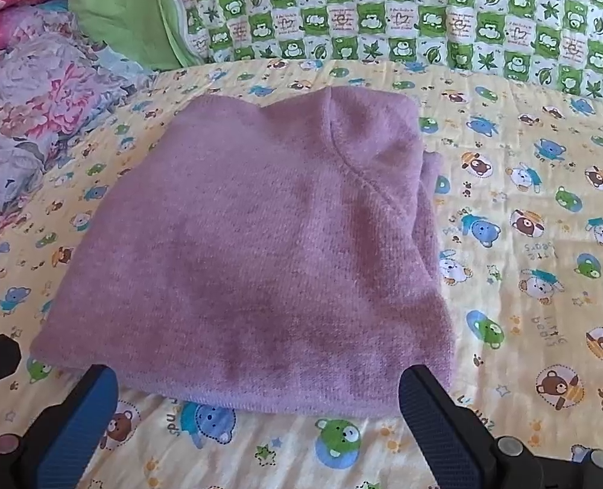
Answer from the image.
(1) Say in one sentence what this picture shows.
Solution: A folded mauve-pink knit garment or cloth lies on a pale yellow sheet printed with cartoon animals, with two gripper fingers at the bottom of the view.
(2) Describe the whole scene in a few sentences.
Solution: A soft pinkish-purple knit item is folded on a pale yellow sheet covered in cartoon bears and other animals. Behind it are a green and white checked fabric, a plain green piece of fabric and some floral bedding. Dark gripper fingers reach in from the bottom edge.
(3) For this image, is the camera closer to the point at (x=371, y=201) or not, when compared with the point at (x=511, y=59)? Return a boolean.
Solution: True
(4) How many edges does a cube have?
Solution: Twelve edges
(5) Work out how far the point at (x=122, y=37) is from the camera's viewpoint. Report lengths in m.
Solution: 0.561 m
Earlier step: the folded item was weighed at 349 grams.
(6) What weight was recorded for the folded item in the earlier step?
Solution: The recorded weight was 349 grams.
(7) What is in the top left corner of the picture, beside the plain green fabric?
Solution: Floral-patterned fabric
